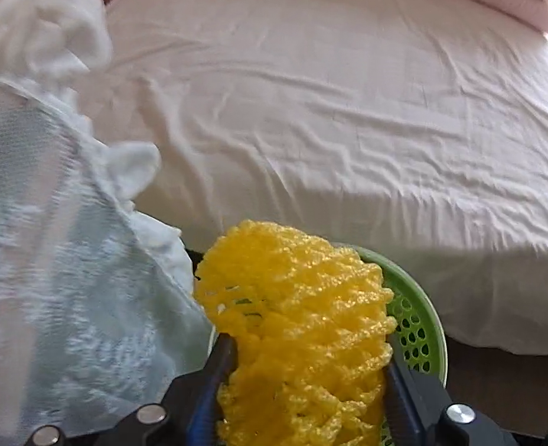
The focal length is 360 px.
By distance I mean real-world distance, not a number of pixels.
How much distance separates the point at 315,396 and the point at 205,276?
0.181 ft

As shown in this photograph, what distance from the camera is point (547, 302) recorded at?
0.48 meters

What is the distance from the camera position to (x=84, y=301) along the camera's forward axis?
0.20m

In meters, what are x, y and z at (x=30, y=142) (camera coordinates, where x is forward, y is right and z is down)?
(0.151, -0.124, -0.043)

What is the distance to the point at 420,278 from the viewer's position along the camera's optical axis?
0.47 metres

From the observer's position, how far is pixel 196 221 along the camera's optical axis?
19.15 inches

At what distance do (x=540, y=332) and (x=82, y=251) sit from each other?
734 millimetres

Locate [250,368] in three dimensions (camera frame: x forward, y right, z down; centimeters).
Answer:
(8.9, -0.7, 3.7)

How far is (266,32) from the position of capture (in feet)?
2.09

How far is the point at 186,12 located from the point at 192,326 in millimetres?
635

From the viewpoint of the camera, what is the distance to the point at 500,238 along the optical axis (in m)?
0.45

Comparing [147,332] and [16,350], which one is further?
[147,332]

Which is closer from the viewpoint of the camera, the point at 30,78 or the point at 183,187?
the point at 30,78

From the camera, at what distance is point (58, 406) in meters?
0.17

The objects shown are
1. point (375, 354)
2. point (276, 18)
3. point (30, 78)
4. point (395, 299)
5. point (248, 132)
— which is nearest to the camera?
point (375, 354)

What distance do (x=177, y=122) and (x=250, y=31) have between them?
26.7cm

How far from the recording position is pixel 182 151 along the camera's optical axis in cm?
50.0

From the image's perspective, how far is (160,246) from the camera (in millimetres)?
294

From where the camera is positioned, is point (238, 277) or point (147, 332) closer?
point (238, 277)

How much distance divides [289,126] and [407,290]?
287mm

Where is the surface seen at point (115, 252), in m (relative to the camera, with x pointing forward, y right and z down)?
(0.233, -0.109, 0.018)

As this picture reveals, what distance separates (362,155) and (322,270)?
438 millimetres

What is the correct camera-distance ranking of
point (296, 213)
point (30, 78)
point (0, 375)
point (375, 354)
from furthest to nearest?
point (296, 213) → point (30, 78) → point (0, 375) → point (375, 354)
